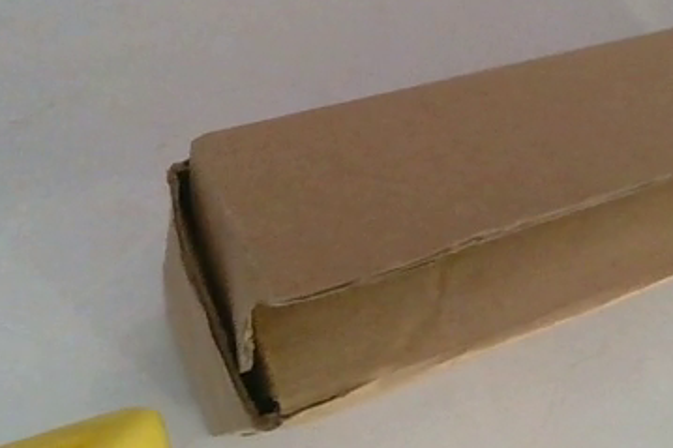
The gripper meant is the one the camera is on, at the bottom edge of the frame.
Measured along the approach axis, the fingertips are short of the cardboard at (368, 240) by 3.8 centimeters.
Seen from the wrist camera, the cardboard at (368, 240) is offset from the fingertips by 1.1 centimeters to the left.
